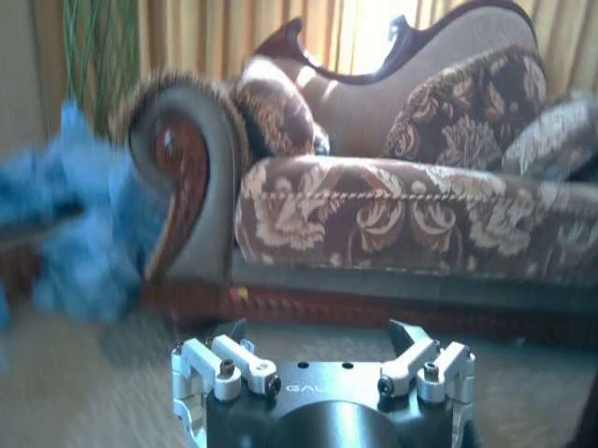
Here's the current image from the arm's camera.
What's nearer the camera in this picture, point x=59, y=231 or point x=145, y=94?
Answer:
point x=145, y=94
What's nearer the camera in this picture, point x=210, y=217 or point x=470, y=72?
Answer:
point x=210, y=217
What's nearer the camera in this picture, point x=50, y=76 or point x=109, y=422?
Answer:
point x=109, y=422
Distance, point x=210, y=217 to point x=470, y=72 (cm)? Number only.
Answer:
132.5
